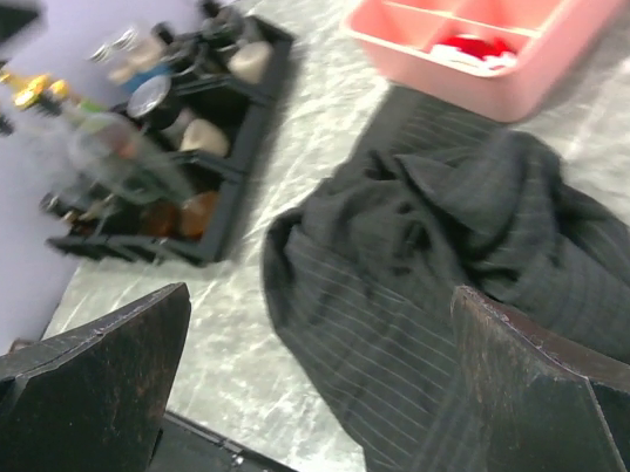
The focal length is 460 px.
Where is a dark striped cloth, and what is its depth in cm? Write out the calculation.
Position in the image: (399, 225)
Edge pixels: (323, 395), (624, 225)
Span in pixels = √((624 − 323)² + (395 − 225)²) = 346 px
Actual span ≈ 27.2 cm
Distance = focal length × actual span ÷ span in pixels = 460 × 27.2 ÷ 346 = 36.2 cm
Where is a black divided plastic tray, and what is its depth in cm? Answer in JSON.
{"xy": [239, 108], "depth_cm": 64.4}
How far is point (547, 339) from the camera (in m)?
0.097
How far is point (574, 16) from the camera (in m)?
0.402
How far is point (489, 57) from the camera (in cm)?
43.8
